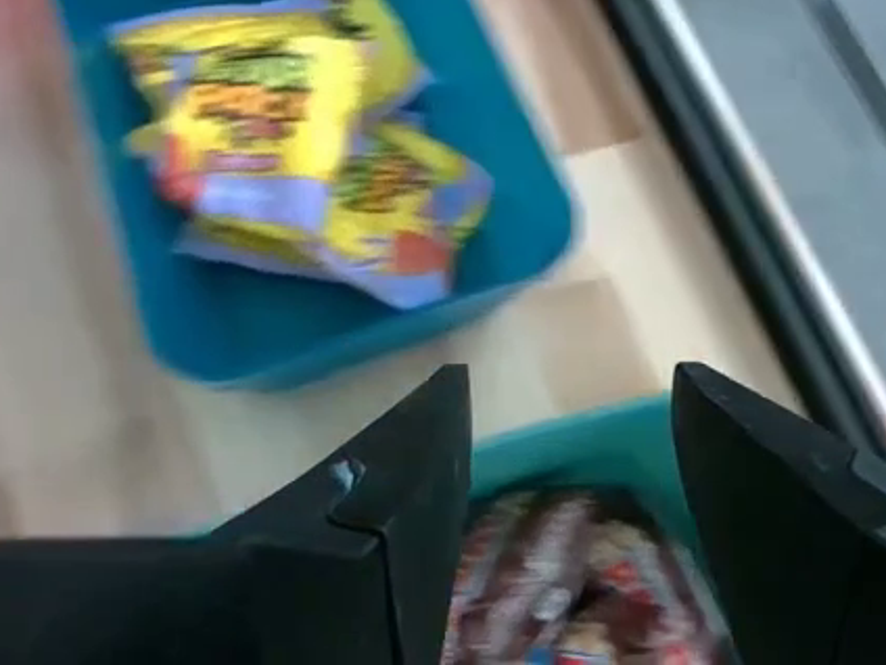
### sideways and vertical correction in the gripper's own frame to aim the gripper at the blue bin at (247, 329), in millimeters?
110 mm left and 44 mm down

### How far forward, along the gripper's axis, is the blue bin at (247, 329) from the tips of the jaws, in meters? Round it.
~0.13 m

